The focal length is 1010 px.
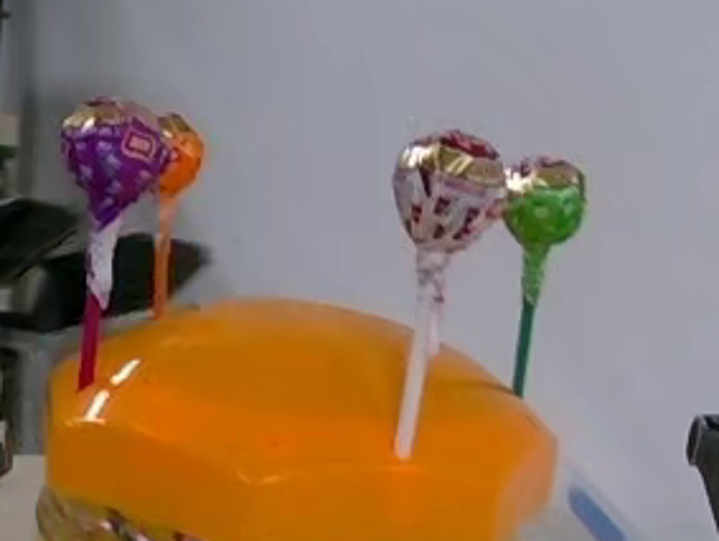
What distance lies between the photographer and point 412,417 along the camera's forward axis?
0.700 ft

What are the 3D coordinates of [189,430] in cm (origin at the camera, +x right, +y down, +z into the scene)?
(-3.7, 3.4, 21.0)

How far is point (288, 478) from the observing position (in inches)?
7.96

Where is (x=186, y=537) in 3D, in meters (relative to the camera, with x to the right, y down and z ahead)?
(-0.037, 0.057, 0.209)

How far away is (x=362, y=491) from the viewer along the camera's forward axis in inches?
8.09

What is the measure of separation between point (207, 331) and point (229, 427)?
41mm

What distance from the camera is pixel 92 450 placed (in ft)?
0.72

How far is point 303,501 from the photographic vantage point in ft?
0.67

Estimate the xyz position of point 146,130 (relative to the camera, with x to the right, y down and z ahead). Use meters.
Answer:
(-0.049, -0.031, 0.230)

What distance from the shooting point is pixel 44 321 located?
0.36 m

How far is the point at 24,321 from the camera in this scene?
0.36 metres

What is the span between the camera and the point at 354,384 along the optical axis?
0.733 ft

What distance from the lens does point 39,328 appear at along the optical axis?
0.36 meters
